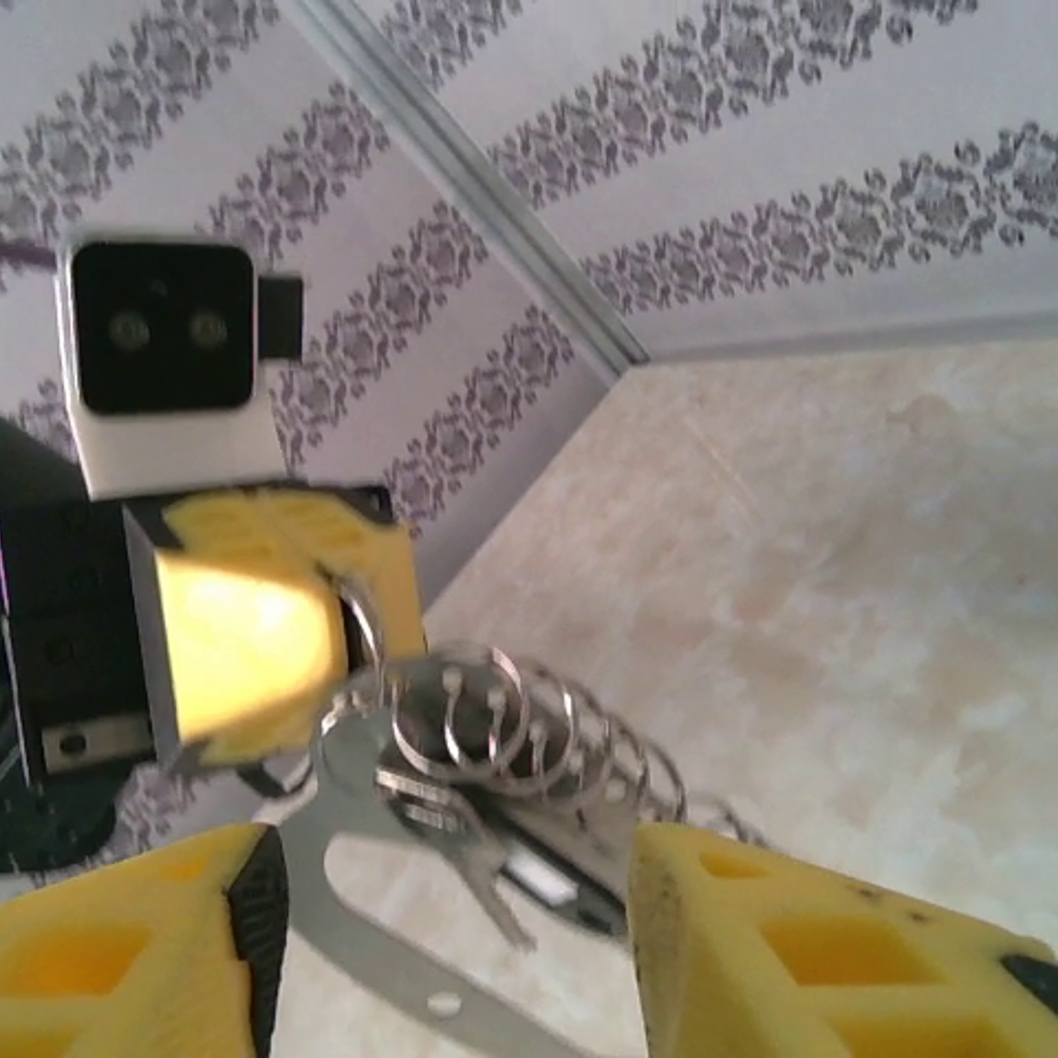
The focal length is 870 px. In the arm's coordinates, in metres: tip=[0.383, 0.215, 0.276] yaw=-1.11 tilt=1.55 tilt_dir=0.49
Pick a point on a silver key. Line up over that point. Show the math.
Silver key: at (437, 814)
Going straight down, the gripper lands: below the image
Gap right in the image ≈ -0.021 m
Gap up in the image ≈ 0.037 m
Image right, in the arm's axes = (cos(yaw), sin(yaw)) = (cos(-1.11), sin(-1.11)) = (0.445, -0.896)
Image up, in the arm's axes = (-sin(yaw), cos(yaw)) = (0.896, 0.445)
Move = gap right · image right + gap up · image up = -0.021 · (0.445, -0.896) + 0.037 · (0.896, 0.445) = (0.024, 0.035) m
Target = tip + move = (0.383, 0.215) + (0.024, 0.035) = (0.407, 0.250) m
Distance to move = √(0.024² + 0.035²) = 0.042 m
Lined up already (within 0.02 m)? 0.042 ≥ 0.02, so no
